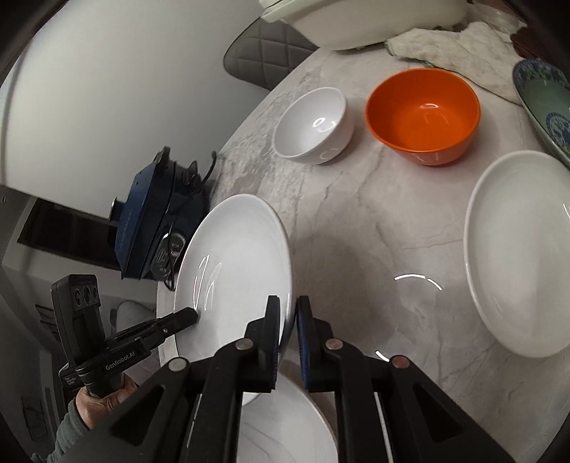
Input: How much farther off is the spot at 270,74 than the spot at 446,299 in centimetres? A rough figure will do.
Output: 48 cm
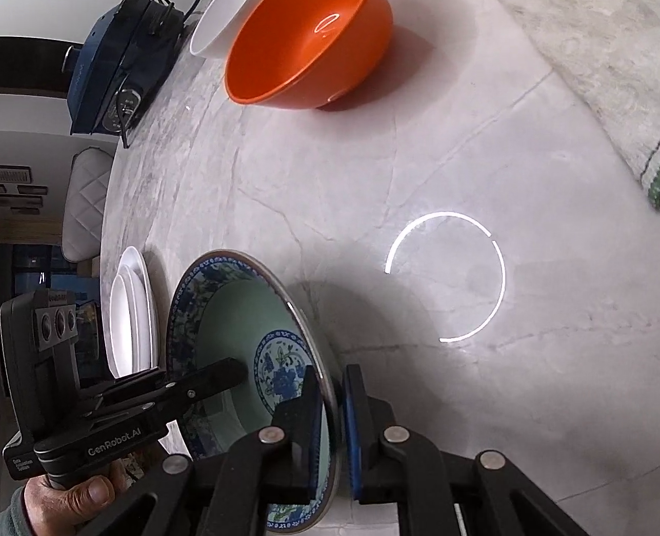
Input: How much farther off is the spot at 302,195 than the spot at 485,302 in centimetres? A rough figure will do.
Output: 6 cm
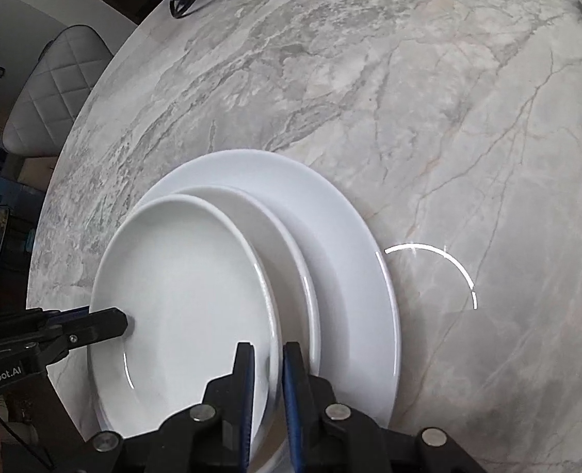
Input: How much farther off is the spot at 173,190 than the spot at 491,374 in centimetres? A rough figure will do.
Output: 9 cm
